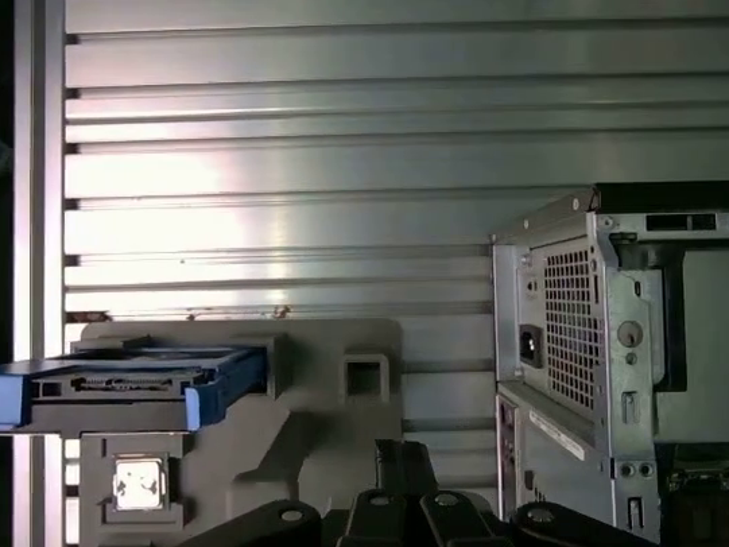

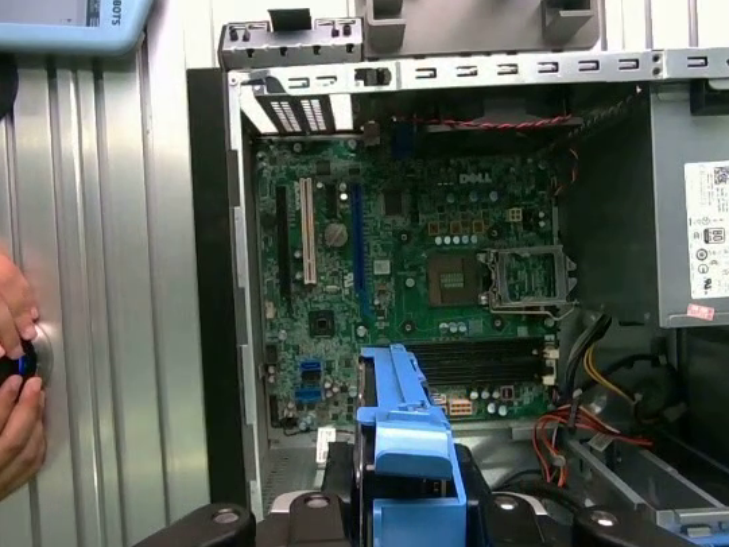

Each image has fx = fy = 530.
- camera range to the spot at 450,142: 37 centimetres
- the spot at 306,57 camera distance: 32 centimetres
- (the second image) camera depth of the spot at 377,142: 41 centimetres
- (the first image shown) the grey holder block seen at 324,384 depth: 36 centimetres
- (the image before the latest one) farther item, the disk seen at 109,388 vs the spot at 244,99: the spot at 244,99
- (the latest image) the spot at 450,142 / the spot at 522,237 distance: 11 centimetres
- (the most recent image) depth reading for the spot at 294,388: 44 centimetres
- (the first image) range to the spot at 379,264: 37 centimetres
